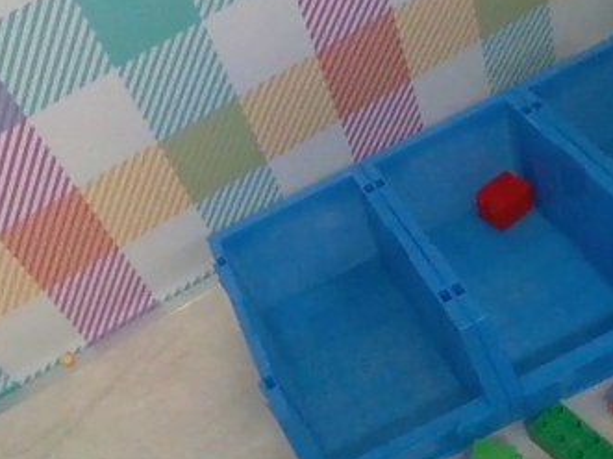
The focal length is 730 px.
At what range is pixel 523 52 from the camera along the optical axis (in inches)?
32.41

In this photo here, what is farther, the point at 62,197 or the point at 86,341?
the point at 86,341

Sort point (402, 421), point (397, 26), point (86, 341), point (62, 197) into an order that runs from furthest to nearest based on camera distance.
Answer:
1. point (86, 341)
2. point (397, 26)
3. point (62, 197)
4. point (402, 421)

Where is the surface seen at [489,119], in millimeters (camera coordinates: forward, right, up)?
(665, 163, 100)

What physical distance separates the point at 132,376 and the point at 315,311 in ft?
0.64

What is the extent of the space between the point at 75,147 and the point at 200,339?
227 mm

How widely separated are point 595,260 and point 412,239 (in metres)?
0.17

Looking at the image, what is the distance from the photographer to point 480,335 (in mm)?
520

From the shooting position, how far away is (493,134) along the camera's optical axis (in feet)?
2.22

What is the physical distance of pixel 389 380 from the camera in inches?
24.88

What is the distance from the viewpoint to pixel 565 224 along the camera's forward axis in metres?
0.66

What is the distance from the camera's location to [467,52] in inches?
31.01

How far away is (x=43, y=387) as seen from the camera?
74.4 centimetres

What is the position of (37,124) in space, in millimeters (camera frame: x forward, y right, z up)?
(619, -236, 92)

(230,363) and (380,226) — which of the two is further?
(230,363)

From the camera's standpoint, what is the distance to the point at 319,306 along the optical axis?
0.70m

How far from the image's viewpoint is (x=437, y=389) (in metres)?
0.61

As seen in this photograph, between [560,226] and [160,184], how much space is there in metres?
0.38

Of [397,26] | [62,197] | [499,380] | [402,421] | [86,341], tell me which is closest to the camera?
[499,380]

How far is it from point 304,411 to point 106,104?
1.055ft

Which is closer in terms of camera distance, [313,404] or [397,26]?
[313,404]

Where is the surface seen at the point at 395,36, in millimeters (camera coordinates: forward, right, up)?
(734, 88, 195)

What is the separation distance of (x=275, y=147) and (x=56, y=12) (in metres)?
0.26
